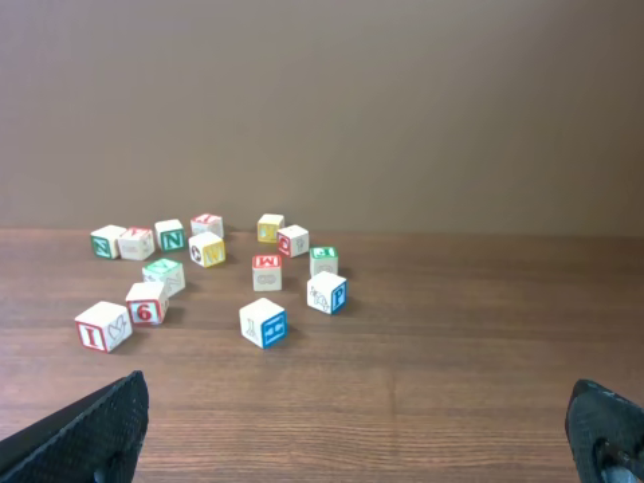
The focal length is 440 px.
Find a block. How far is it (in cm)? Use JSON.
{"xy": [262, 314], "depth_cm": 39.4}
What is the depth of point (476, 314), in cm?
46.3
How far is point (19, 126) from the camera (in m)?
0.555
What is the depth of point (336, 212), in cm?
63.3
